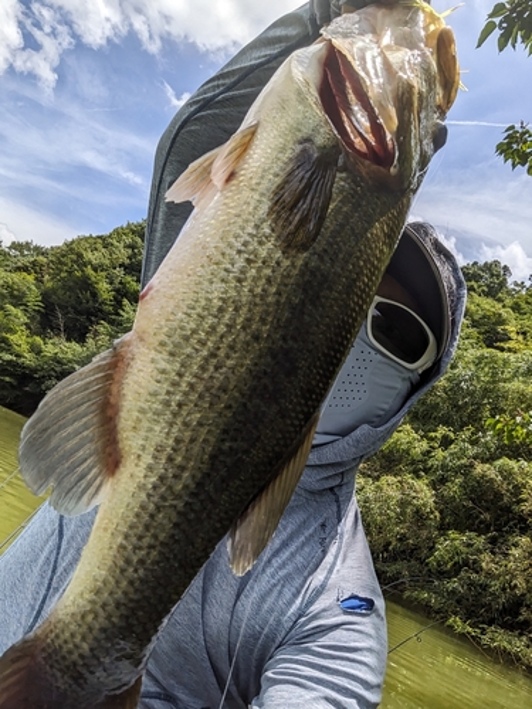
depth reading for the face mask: 105.1 cm.
